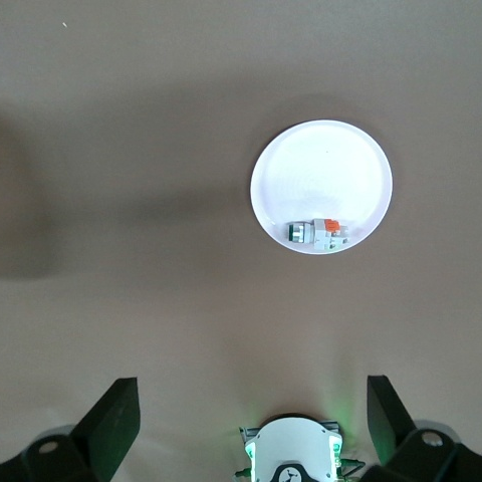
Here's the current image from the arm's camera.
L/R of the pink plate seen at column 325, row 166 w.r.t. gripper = right
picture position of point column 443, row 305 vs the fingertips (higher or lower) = higher
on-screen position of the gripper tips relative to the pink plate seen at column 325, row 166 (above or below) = below
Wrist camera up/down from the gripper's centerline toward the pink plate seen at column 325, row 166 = up
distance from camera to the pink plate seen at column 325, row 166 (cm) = 51.0
